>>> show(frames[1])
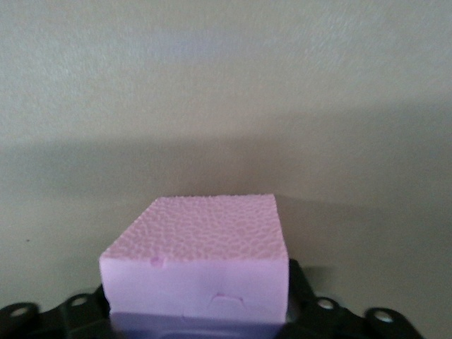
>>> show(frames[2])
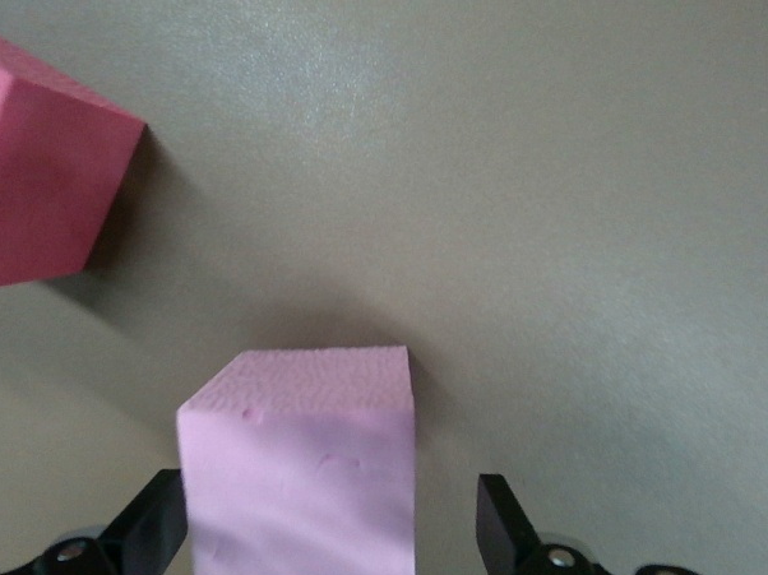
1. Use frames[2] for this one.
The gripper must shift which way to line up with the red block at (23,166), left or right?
Left
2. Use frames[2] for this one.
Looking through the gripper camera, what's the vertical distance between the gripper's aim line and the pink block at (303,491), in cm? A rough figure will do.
2 cm up
